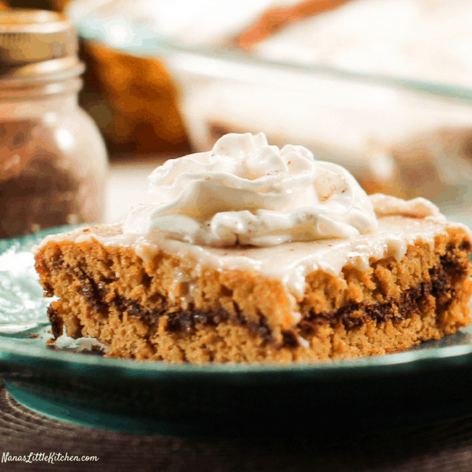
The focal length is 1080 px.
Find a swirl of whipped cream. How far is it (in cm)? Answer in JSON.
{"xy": [253, 197], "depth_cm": 23.6}
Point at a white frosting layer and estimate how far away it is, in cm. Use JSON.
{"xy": [290, 255], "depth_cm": 22.6}
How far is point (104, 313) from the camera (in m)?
0.247
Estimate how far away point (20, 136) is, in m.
0.321
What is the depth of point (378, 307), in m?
0.243
